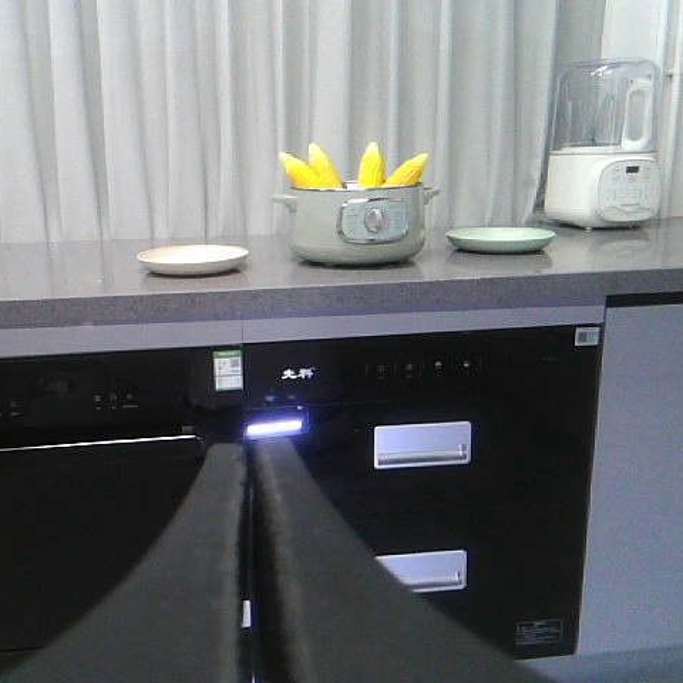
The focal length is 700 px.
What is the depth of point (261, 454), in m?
0.112
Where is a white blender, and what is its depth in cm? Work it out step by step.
Location: (602, 184)
Edge pixels: (602, 60), (602, 226)
Size in the image = 226 - 60 = 166 px
Real size ≈ 36.6 cm
Depth = focal length × real size / size in the image = 700 × 36.6 / 166 = 154.3 cm
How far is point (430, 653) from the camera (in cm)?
6.2
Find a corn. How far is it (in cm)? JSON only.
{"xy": [410, 171], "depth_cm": 127.3}
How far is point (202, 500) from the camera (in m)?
0.095
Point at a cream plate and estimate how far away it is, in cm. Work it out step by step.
Location: (214, 262)
Edge pixels: (138, 259), (244, 259)
Size in the image = 244 - 138 = 106 px
Real size ≈ 19.5 cm
Depth = focal length × real size / size in the image = 700 × 19.5 / 106 = 128.8 cm
